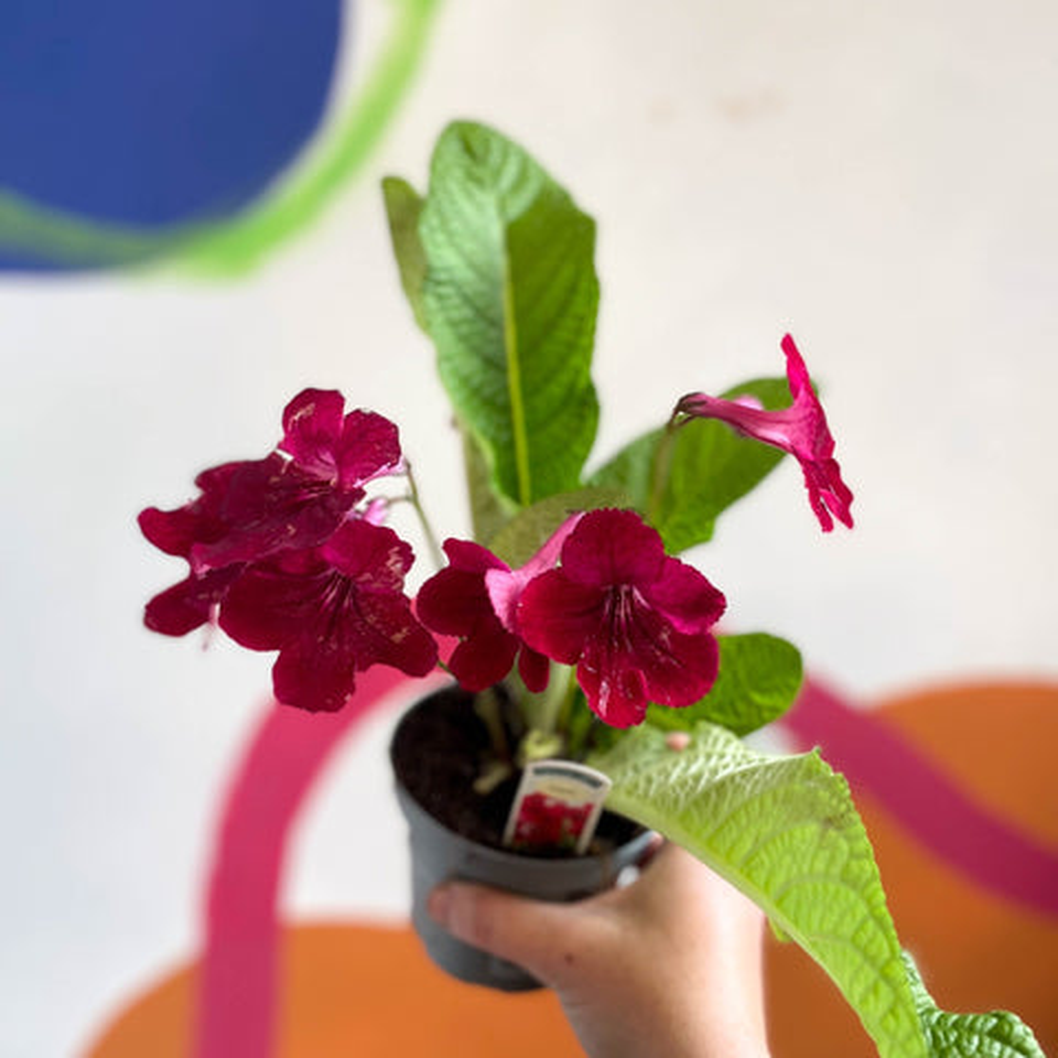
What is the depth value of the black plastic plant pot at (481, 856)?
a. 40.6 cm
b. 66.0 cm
b
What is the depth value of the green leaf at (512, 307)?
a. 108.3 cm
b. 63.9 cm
b
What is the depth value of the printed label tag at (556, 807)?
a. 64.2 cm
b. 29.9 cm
a
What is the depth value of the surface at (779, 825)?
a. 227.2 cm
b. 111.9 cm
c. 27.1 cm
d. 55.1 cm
d
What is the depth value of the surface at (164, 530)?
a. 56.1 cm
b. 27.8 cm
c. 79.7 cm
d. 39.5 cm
a
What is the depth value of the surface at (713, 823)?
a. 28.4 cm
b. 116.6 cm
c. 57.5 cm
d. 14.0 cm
c
